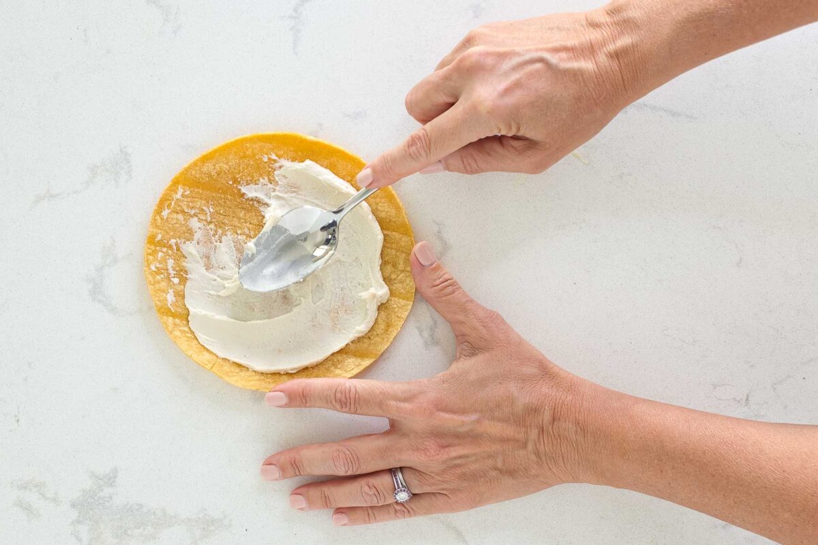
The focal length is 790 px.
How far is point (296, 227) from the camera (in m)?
0.423
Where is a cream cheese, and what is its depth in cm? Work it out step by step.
Location: (293, 306)
Opposite edges: (206, 347), (369, 210)
Size in the image = √((369 − 206)² + (347 − 210)²) = 213 px
True size ≈ 11.7 cm
Depth = focal length × true size ÷ size in the image = 790 × 11.7 ÷ 213 = 43.4 cm
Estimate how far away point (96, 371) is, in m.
0.447
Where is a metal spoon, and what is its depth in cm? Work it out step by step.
Location: (294, 246)
Opposite edges: (242, 283), (376, 189)
Size in the image = √((376 − 242)² + (283 − 189)²) = 164 px
True size ≈ 8.8 cm
Depth = focal length × true size ÷ size in the image = 790 × 8.8 ÷ 164 = 42.4 cm
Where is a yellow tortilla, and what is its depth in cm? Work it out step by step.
Location: (248, 221)
Opposite edges: (157, 204), (410, 306)
Size in the image = √((410 − 157)² + (306 − 204)²) = 273 px
True size ≈ 15.0 cm
Depth = focal length × true size ÷ size in the image = 790 × 15.0 ÷ 273 = 43.4 cm
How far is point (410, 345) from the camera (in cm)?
45.2
